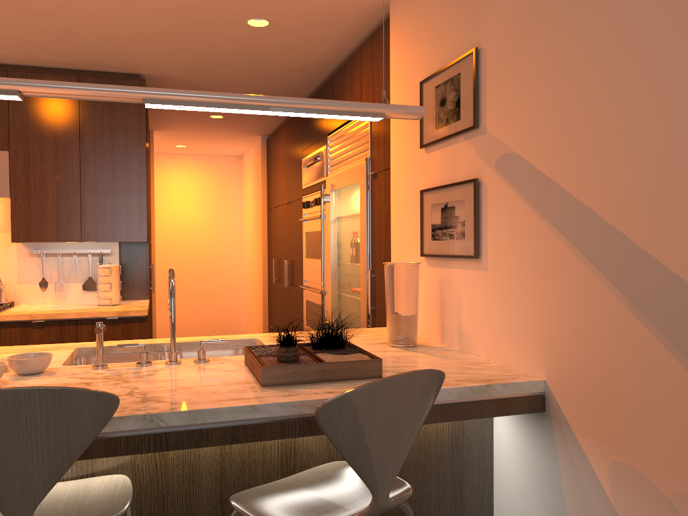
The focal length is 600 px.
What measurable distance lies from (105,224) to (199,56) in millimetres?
1357

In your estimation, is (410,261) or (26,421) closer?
(26,421)

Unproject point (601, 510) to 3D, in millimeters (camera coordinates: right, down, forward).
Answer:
(705, 692, 1629)

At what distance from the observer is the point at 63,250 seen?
4.41m

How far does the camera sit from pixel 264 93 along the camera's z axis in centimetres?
491

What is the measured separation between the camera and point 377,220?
133 inches

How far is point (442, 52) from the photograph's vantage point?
250 centimetres

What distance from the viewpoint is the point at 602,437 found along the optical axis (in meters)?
1.62

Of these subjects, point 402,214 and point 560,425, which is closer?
point 560,425

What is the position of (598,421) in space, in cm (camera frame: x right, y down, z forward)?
(70, 45, 164)

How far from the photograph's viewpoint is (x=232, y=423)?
5.20 feet

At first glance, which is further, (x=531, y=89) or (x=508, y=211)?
(x=508, y=211)

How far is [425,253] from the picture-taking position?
2.65 m

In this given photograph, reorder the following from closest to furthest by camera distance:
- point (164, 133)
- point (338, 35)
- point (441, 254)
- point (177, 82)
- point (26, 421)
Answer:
point (26, 421) → point (441, 254) → point (338, 35) → point (177, 82) → point (164, 133)

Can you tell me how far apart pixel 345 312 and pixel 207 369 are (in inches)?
78.9

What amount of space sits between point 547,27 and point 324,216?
8.95ft

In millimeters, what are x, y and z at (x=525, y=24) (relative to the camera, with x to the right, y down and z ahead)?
(591, -759, 1936)

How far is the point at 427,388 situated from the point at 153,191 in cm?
561

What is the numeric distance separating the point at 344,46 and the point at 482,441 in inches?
103

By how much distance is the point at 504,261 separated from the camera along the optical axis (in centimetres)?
207

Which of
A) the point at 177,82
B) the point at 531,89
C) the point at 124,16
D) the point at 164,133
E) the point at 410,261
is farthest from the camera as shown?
the point at 164,133

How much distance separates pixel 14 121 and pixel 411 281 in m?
3.17

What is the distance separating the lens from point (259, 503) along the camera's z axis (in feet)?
5.06
